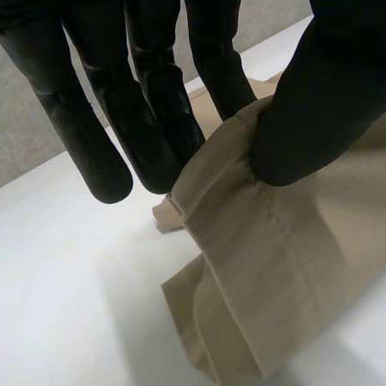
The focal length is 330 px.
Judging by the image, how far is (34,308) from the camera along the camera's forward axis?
11.07 inches

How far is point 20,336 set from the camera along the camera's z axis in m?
0.260

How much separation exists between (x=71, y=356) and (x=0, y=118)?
0.529 m

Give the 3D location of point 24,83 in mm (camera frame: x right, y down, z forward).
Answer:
(-304, -197, 605)

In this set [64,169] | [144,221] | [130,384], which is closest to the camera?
[130,384]

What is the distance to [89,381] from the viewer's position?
0.658ft

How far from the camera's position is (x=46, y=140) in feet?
2.139

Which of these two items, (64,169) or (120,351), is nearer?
(120,351)

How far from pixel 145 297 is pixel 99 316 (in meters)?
0.038

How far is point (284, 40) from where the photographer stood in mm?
692

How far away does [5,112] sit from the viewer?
608mm

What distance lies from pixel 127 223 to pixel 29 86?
1.408 feet

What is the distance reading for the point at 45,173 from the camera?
0.591 meters

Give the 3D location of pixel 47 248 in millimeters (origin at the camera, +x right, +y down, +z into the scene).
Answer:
(-156, 59, 358)

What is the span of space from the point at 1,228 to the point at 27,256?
0.133 m

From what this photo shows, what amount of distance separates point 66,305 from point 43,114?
18.67 inches

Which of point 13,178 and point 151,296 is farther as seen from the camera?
point 13,178

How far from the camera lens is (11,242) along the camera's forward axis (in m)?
0.406

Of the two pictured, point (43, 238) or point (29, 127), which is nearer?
point (43, 238)

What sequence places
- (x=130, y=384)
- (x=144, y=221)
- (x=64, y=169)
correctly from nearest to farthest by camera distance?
(x=130, y=384) < (x=144, y=221) < (x=64, y=169)

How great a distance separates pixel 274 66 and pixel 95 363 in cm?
50.7

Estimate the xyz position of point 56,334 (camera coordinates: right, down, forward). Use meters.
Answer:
(-0.100, 0.104, 0.245)

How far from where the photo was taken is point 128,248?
0.294 metres
